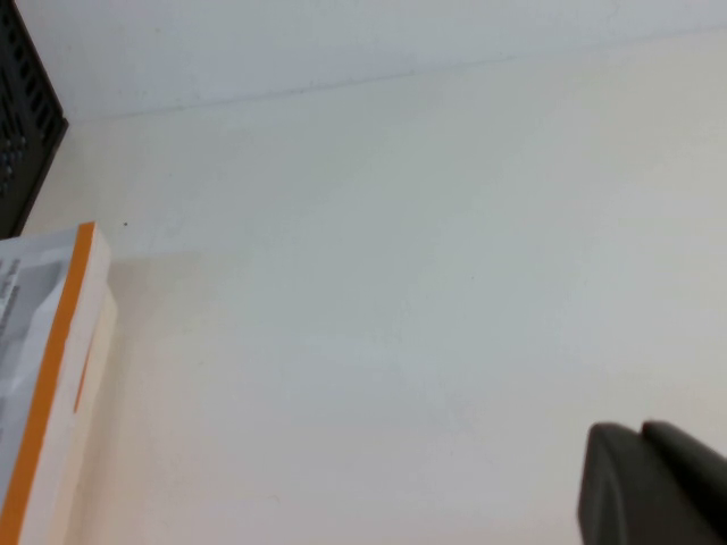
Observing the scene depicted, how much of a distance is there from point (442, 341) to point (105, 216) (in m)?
0.26

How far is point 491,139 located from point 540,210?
0.09m

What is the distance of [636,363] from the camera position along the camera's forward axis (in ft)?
1.07

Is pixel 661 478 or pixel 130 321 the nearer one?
pixel 661 478

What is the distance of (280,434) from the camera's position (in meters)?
0.32

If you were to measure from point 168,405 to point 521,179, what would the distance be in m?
0.26

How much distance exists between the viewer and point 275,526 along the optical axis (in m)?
0.28

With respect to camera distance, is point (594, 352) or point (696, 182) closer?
point (594, 352)

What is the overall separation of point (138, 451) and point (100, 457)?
0.68 inches

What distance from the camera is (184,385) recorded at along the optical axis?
0.35 meters

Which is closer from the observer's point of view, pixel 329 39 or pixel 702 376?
pixel 702 376

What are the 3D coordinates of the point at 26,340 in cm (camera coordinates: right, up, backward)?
(-15.1, -2.4, -31.5)

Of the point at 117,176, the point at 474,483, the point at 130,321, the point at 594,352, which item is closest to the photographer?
the point at 474,483

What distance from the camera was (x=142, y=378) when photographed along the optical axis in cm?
35.6

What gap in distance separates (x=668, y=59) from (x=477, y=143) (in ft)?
0.62

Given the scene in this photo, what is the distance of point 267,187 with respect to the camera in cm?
48.0

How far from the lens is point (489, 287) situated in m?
0.38

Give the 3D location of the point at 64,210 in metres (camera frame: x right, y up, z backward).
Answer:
(-0.208, 0.054, -0.487)

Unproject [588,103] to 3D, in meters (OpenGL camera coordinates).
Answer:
(0.169, 0.136, -0.513)

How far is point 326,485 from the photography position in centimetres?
29.7

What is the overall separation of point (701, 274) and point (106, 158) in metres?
0.42

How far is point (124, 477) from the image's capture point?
0.31 meters

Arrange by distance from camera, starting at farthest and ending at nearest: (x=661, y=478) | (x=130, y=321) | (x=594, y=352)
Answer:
(x=130, y=321)
(x=594, y=352)
(x=661, y=478)
